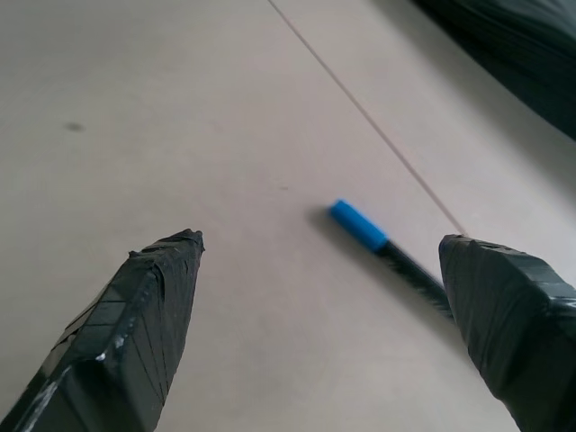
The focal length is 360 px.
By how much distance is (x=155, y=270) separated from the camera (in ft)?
0.232

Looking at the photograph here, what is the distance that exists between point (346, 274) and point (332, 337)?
1.24 inches

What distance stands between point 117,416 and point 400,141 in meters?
0.210

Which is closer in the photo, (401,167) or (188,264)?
(188,264)

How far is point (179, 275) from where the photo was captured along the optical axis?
82mm

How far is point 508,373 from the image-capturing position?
0.069 m

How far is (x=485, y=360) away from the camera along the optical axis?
0.250ft

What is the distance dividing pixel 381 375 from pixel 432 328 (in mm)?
35

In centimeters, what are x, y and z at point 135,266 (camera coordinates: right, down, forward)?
(-3.0, 1.0, 7.1)

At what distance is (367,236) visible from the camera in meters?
0.179

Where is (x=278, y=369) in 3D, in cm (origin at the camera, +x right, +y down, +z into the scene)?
(-0.2, 6.3, 14.4)

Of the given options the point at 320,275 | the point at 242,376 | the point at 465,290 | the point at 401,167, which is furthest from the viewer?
the point at 401,167

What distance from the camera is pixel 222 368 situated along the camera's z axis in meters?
0.135

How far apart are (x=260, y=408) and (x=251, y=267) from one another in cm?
5.8

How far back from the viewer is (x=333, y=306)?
6.45 inches

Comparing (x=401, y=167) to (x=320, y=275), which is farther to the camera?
(x=401, y=167)

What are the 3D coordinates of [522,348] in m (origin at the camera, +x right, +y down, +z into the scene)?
(0.044, 0.025, 0.065)

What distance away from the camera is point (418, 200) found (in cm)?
20.1

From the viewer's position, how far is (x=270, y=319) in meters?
0.154

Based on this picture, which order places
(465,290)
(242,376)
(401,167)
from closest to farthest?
(465,290) → (242,376) → (401,167)

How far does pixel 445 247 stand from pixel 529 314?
0.034 metres

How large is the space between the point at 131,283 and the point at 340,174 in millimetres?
152

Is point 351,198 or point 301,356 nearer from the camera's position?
point 301,356
